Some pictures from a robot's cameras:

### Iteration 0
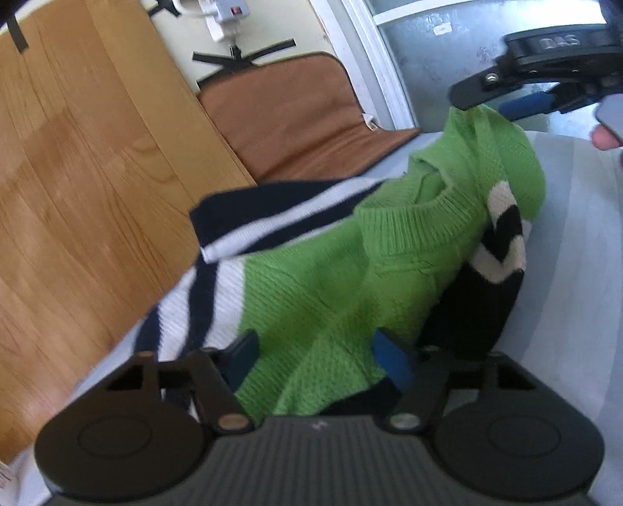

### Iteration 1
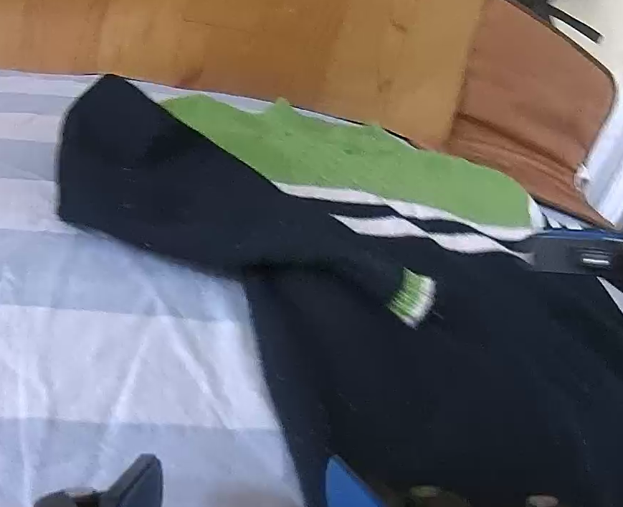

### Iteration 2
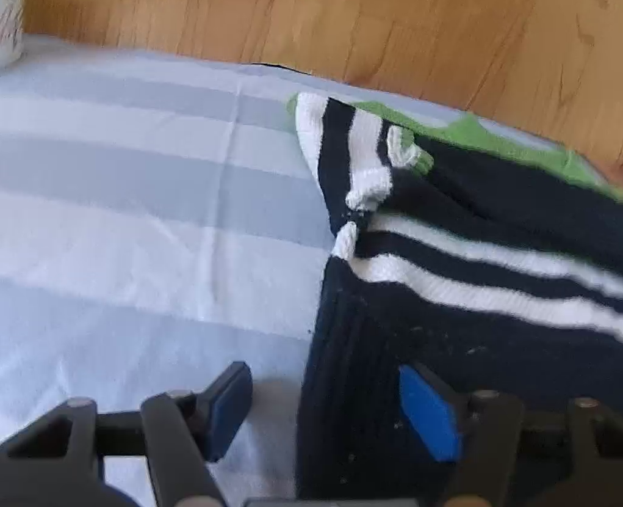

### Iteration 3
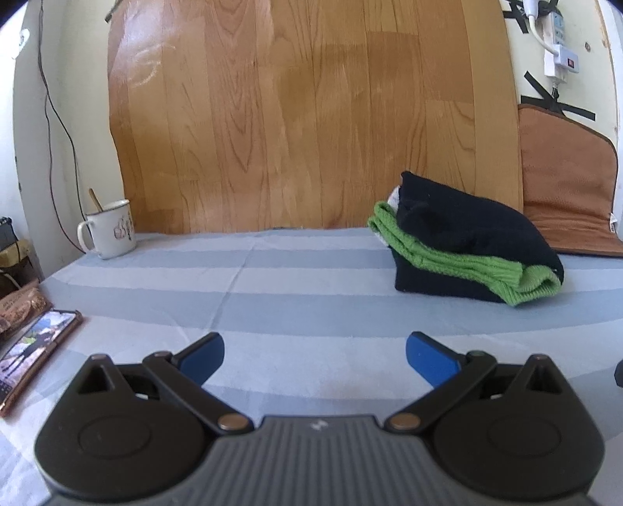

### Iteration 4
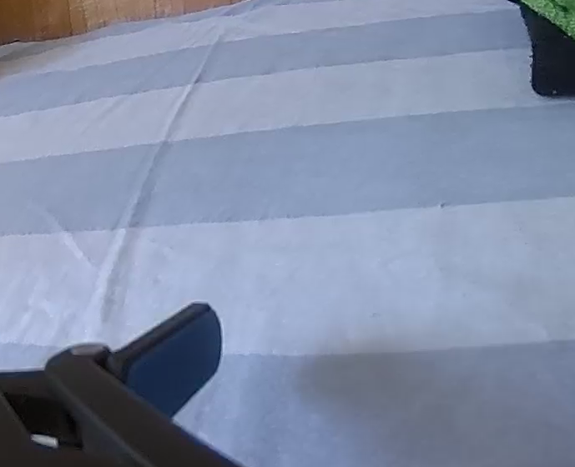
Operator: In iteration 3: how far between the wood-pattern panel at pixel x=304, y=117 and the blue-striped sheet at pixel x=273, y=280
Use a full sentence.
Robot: From the wood-pattern panel at pixel x=304, y=117 to the blue-striped sheet at pixel x=273, y=280 it is 268 mm.
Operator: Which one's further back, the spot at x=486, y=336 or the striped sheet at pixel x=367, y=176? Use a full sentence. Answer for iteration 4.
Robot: Of the spot at x=486, y=336 and the striped sheet at pixel x=367, y=176, the more remote from the camera is the striped sheet at pixel x=367, y=176.
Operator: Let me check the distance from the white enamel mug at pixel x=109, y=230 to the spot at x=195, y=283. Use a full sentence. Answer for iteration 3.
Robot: The spot at x=195, y=283 lies at a distance from the white enamel mug at pixel x=109, y=230 of about 225 mm.
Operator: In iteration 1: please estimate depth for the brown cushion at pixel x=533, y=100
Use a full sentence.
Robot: The distance from the camera to the brown cushion at pixel x=533, y=100 is 722 mm.
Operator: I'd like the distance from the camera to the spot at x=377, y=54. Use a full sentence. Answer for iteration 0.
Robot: The estimated depth of the spot at x=377, y=54 from the camera is 491 mm.
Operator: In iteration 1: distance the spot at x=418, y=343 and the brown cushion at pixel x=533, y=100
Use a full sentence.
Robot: The spot at x=418, y=343 and the brown cushion at pixel x=533, y=100 are 611 mm apart.
